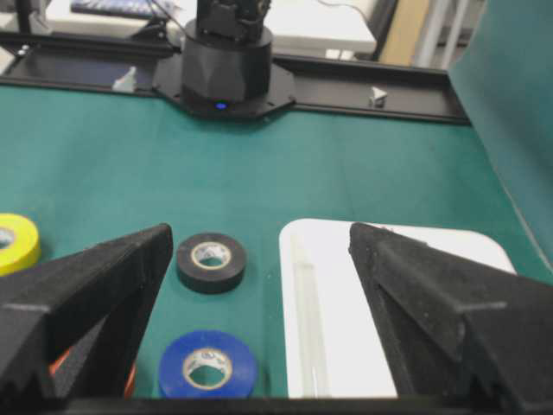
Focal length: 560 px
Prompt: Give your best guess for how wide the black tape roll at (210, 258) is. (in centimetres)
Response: Probably around 6.2 cm.

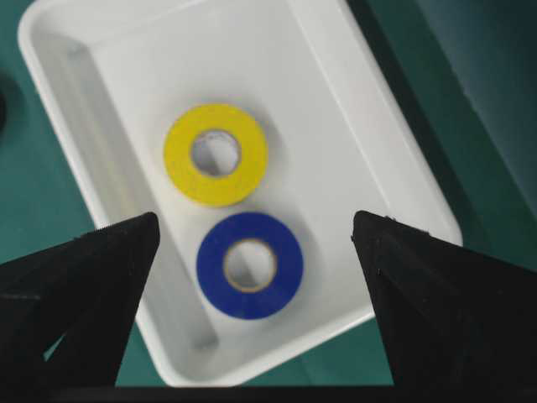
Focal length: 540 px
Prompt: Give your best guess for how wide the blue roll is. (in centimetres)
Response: Probably around 7.2 cm.

